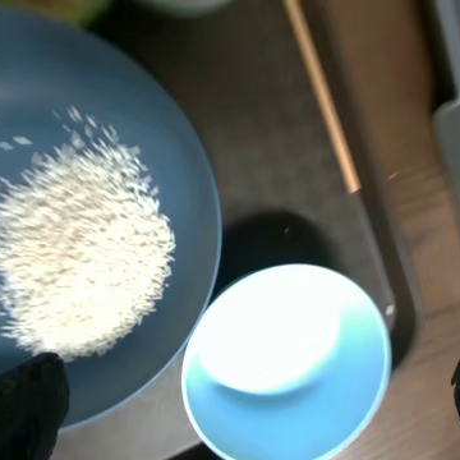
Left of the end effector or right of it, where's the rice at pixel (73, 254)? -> Aligning the TCP with the rice at pixel (73, 254) requires a shift to the left.
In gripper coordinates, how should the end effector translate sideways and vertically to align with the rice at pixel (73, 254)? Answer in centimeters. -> To center the rice at pixel (73, 254) on the tool axis, the gripper moves 10.8 centimeters left and 4.5 centimeters down.
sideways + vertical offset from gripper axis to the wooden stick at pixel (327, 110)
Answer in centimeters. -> The in-plane displacement from the gripper axis to the wooden stick at pixel (327, 110) amounts to 4.3 centimeters right and 2.5 centimeters up.
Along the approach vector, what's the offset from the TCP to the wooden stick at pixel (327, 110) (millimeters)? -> The forward distance from the fingertips along the tool axis to the wooden stick at pixel (327, 110) is 202 millimeters.
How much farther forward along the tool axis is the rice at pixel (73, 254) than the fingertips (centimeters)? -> Ignoring sideways offset, the rice at pixel (73, 254) is ahead of the fingertips along the gripper's axis by 13.7 centimeters.
